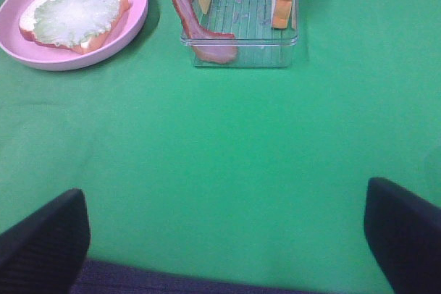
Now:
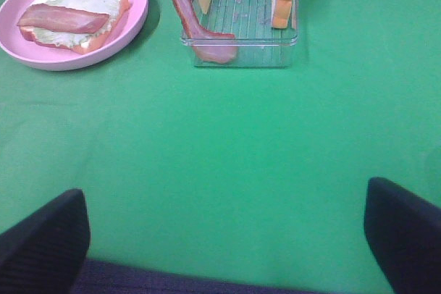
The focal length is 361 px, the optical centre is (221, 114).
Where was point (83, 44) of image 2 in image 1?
[83, 44]
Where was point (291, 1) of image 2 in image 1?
[291, 1]
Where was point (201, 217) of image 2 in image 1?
[201, 217]
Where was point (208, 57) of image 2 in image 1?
[208, 57]
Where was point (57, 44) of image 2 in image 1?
[57, 44]
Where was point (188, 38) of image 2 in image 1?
[188, 38]
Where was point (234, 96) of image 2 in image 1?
[233, 96]
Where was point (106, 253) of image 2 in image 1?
[105, 253]
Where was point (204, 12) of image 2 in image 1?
[204, 12]
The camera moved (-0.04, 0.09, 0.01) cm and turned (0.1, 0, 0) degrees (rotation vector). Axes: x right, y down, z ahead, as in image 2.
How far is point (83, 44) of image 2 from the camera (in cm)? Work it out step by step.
In image 1: (83, 44)
Lens distortion: small
Without the rotation = (83, 44) rotated by (-0.1, 0, 0) degrees = (83, 45)
Shift in y = 45 - 44 = 1 px, too small to triangulate
Depth by eye ≈ 45.6 cm
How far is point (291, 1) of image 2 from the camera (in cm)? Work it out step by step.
In image 1: (291, 1)
Lens distortion: small
Without the rotation = (291, 1) rotated by (-0.1, 0, 0) degrees = (291, 2)
Shift in y = 2 - 1 = 1 px, too small to triangulate
Depth by eye ≈ 43.4 cm
